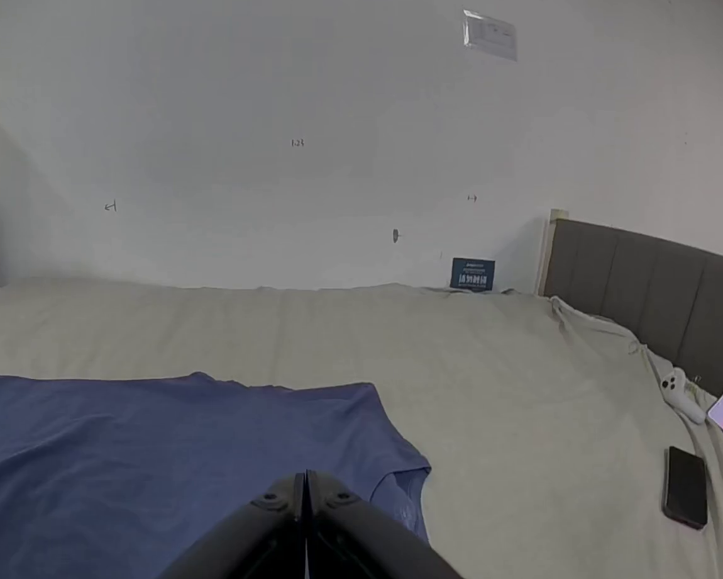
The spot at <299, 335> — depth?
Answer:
The spot at <299, 335> sits about 71.4 cm away.
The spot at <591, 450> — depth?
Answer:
The spot at <591, 450> sits about 41.0 cm away.
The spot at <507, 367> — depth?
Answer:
The spot at <507, 367> sits about 63.7 cm away.
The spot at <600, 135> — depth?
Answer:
The spot at <600, 135> sits about 125.1 cm away.
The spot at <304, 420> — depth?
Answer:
The spot at <304, 420> sits about 42.2 cm away.
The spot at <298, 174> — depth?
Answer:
The spot at <298, 174> sits about 109.6 cm away.
